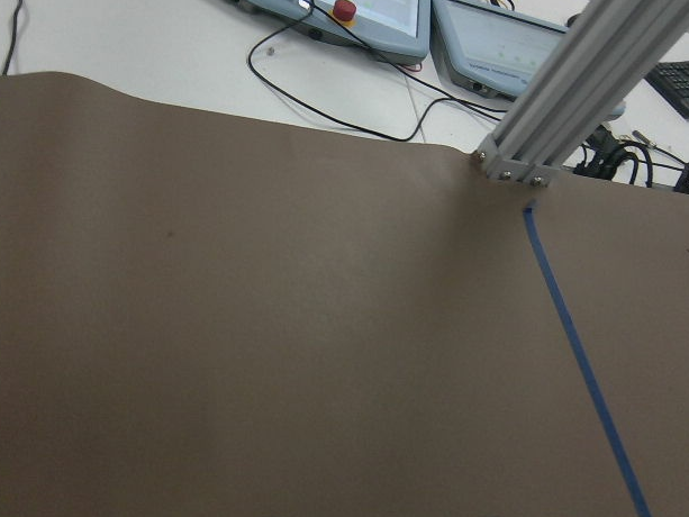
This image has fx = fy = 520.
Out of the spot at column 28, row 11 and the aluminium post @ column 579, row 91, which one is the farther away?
the spot at column 28, row 11

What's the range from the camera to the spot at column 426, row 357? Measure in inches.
12.6 inches

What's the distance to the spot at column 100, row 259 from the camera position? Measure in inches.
11.2 inches

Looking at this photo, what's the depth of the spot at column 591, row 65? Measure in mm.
361 millimetres

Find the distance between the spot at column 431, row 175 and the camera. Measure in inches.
16.7 inches

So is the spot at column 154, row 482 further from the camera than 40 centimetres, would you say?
no

